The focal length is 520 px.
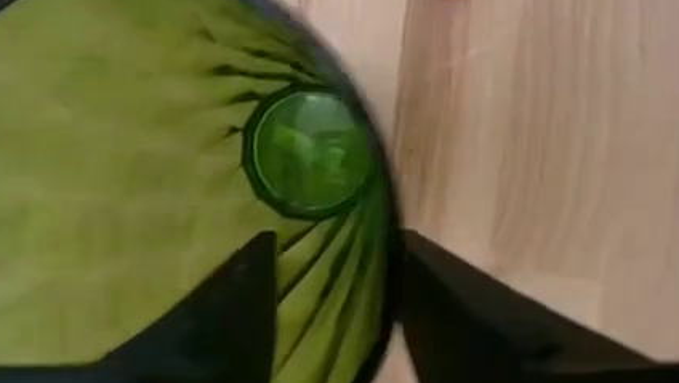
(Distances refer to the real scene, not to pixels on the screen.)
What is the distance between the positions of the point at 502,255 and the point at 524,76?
7.6 centimetres

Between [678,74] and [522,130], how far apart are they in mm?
60

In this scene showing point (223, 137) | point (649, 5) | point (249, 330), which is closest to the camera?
point (249, 330)

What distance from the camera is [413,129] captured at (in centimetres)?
22.6

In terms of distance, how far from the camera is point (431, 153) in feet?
0.745

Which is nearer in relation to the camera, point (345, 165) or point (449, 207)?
point (345, 165)

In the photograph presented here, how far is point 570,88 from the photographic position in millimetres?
214

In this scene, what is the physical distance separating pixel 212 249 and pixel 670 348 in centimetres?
19.2

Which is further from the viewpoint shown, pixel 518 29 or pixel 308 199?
pixel 518 29

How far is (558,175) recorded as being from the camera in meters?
0.221

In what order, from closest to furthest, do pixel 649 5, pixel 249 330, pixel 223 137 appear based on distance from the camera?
pixel 249 330 → pixel 223 137 → pixel 649 5

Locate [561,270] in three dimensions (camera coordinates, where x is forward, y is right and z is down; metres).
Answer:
(0.227, 0.092, 0.032)

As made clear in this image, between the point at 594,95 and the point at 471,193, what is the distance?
62 millimetres

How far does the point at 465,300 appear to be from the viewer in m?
0.072

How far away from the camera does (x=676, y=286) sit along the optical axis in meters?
0.221

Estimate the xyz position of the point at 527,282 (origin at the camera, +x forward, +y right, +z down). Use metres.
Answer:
(0.230, 0.079, 0.038)

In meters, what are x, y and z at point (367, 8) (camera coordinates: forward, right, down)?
(0.220, 0.012, -0.079)

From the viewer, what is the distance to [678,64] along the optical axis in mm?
207

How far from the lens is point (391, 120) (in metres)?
0.227

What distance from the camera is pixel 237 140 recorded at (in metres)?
0.156

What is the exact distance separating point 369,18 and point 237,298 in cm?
17.6

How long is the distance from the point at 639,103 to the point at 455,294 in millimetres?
178

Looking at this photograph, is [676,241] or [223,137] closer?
[223,137]
